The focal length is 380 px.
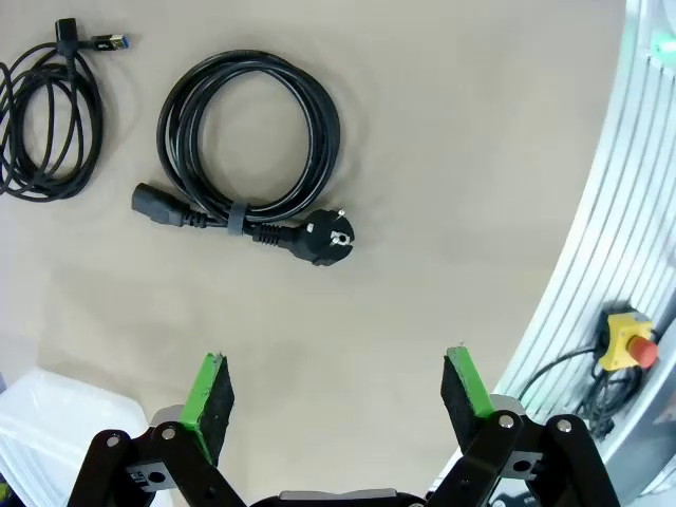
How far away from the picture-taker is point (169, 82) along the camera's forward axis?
0.237 metres

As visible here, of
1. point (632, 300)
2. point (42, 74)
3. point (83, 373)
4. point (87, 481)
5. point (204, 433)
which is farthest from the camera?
point (632, 300)

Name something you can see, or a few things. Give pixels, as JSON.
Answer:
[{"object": "power cord coil", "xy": [169, 133]}]

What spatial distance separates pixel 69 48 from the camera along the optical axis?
0.204m

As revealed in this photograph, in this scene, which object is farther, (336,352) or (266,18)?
(336,352)

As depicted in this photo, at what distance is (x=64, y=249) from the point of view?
0.950ft

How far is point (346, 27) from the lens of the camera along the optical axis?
223 mm

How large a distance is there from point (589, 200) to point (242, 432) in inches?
19.71

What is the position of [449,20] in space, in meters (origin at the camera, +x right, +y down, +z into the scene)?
(0.078, -0.165, 0.219)

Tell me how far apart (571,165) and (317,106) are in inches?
7.93

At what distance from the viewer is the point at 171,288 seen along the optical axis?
0.304 metres

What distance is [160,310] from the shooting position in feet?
1.025

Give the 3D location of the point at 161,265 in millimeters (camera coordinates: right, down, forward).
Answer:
(-145, 4, 295)

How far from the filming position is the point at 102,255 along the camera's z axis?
0.291m

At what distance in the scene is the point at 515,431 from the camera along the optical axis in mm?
91

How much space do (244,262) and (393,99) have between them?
164mm

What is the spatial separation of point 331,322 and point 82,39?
313mm

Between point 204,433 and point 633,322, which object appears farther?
point 633,322
